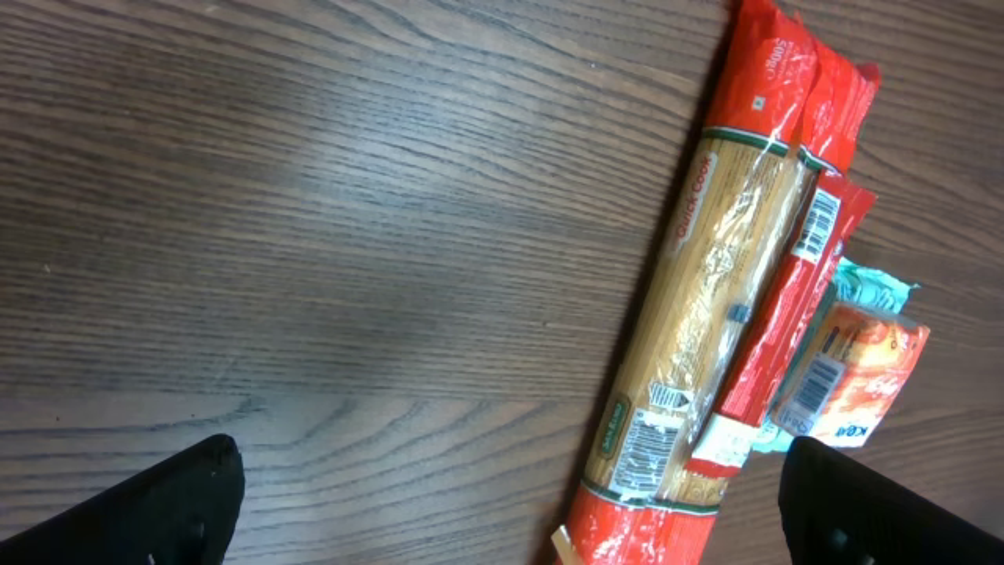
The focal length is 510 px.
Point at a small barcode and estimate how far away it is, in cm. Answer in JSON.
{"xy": [821, 218], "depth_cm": 23.6}
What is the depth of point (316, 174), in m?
0.19
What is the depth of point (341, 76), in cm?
18.7
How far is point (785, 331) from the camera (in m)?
0.24
